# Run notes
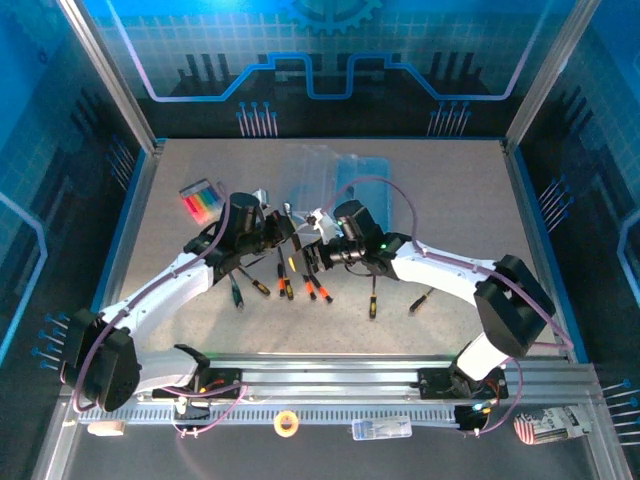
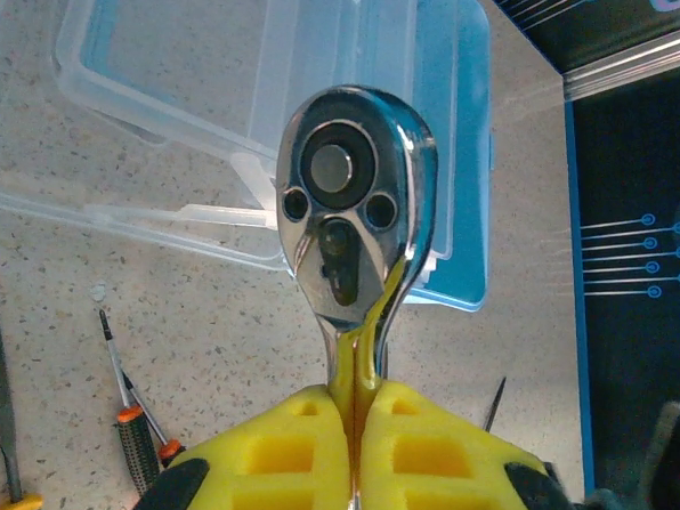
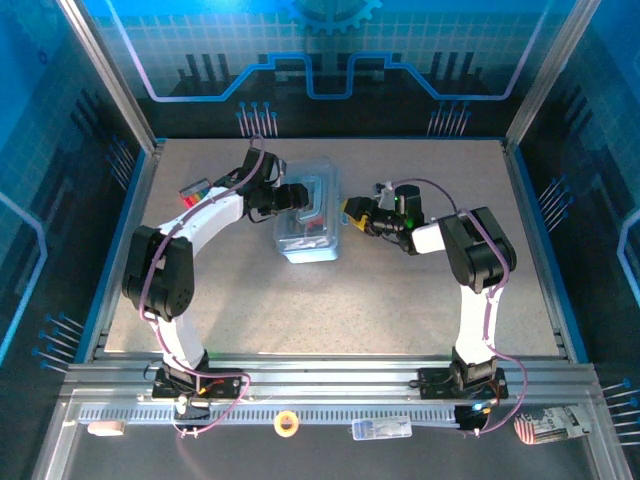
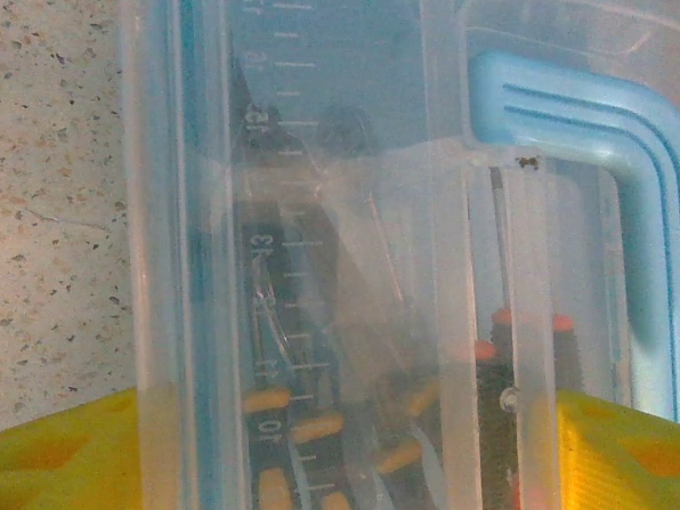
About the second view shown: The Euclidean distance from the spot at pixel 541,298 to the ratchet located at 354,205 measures 566 millimeters.
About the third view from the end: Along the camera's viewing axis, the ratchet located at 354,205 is 79 millimeters out.
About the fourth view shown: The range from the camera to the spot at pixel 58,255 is 168 millimeters.
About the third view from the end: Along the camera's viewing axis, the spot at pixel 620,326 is 665 millimeters out.
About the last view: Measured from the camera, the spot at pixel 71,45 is 172 millimeters away.
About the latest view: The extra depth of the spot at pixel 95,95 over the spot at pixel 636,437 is 106 millimeters.
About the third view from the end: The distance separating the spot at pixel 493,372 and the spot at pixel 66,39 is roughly 467 millimeters.
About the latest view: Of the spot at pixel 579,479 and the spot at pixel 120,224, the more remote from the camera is the spot at pixel 120,224.
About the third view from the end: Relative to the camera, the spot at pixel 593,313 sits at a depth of 694 millimeters.
